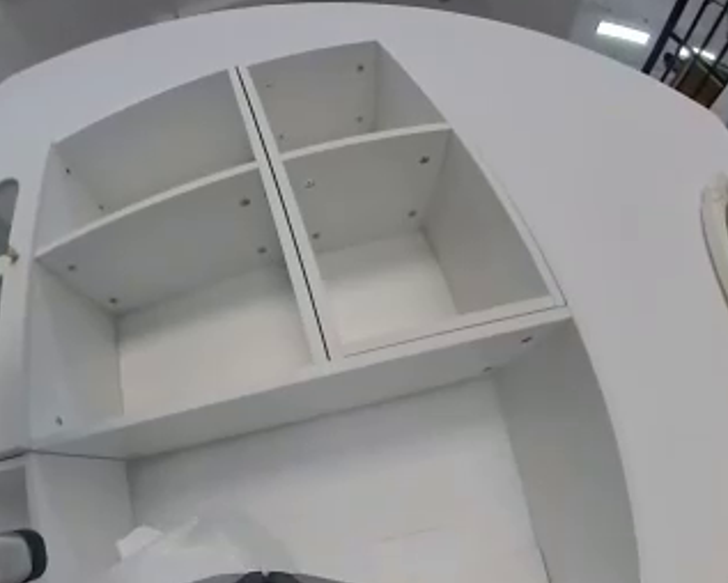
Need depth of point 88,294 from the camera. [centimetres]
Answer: 53.7 cm
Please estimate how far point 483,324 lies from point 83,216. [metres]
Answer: 0.778 m
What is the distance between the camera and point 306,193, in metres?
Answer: 0.567 m
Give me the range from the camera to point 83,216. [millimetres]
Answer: 613 mm
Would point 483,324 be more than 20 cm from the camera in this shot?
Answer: yes
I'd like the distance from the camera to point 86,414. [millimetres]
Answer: 419 mm
